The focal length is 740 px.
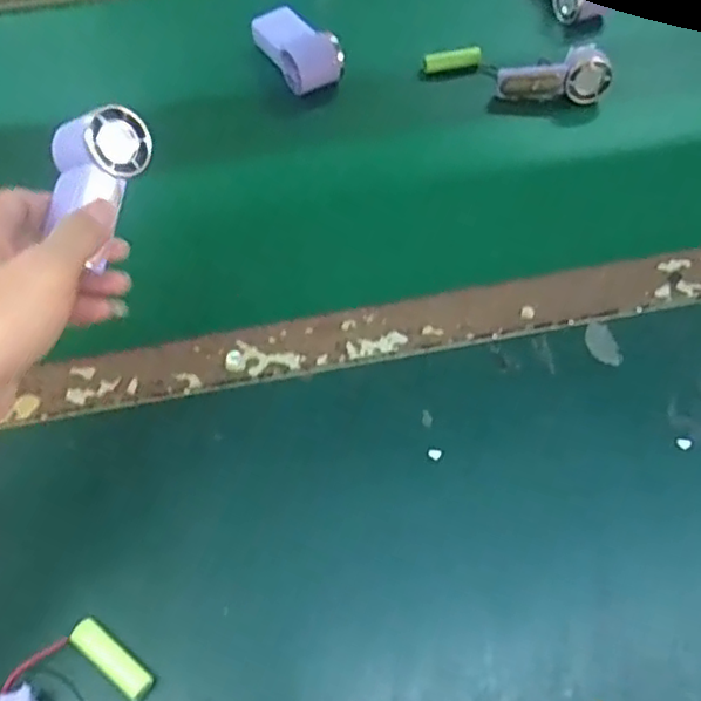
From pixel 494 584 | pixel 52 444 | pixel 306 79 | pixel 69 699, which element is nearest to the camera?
pixel 69 699

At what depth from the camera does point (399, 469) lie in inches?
18.14

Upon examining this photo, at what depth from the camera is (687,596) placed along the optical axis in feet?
1.384

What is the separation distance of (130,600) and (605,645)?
269mm

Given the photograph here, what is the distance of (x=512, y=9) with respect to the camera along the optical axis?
0.714 m

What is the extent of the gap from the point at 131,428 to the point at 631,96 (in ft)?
1.650

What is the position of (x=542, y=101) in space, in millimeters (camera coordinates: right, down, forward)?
(165, -215, 641)

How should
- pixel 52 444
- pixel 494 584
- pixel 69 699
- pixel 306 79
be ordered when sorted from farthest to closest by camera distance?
1. pixel 306 79
2. pixel 52 444
3. pixel 494 584
4. pixel 69 699

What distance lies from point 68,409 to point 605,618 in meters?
0.350

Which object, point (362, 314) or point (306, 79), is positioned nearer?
point (362, 314)

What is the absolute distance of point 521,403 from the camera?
48.4cm

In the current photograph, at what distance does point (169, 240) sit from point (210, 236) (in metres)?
0.035

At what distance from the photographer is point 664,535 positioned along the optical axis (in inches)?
17.29

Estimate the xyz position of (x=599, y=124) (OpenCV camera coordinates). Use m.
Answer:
(0.214, -0.194, 0.639)

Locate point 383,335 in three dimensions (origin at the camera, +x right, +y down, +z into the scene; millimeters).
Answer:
(23, -10, 507)

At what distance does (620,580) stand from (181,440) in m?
0.279

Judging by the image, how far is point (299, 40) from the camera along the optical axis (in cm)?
62.8

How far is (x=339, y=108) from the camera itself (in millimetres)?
646

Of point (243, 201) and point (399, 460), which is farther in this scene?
point (243, 201)

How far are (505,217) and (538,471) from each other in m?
0.278

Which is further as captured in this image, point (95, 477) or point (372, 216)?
point (372, 216)

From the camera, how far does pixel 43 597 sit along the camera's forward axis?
1.414ft

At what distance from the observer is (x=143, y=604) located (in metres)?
0.428
